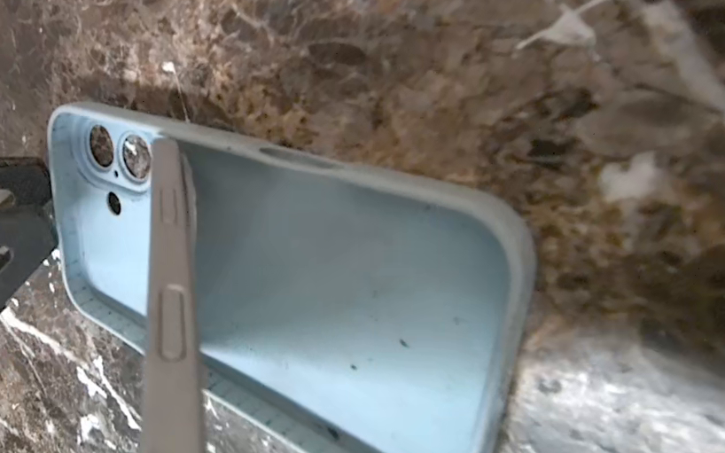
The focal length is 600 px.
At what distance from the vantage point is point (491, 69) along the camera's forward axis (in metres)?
0.124

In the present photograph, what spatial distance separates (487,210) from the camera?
0.424 feet

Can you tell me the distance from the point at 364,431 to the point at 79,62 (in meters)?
0.139

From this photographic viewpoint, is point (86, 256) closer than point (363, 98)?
No

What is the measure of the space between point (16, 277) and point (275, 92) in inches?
4.06

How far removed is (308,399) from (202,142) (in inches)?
2.82

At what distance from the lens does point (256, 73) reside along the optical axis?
0.489ft

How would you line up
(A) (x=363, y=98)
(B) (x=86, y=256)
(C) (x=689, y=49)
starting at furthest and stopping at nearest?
(B) (x=86, y=256), (A) (x=363, y=98), (C) (x=689, y=49)

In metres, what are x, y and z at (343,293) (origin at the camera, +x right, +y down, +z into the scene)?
(-0.006, 0.015, 0.151)

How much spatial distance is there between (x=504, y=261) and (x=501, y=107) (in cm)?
2.8

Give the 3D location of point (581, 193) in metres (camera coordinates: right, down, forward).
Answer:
(0.036, -0.006, 0.123)

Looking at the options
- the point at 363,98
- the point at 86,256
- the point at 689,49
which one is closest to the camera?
the point at 689,49

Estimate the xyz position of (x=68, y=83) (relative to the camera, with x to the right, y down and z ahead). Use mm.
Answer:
(-100, -47, 188)

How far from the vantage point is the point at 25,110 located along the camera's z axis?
8.08 inches

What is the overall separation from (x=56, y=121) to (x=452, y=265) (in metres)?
0.131

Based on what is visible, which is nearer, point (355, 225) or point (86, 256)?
point (355, 225)

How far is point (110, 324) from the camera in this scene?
191mm

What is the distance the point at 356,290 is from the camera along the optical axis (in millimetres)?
149

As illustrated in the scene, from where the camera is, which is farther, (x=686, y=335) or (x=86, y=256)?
(x=86, y=256)

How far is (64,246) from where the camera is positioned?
0.192 metres

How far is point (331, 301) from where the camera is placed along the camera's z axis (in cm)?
15.4

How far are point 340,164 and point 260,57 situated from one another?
0.033m

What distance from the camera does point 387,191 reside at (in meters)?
0.137
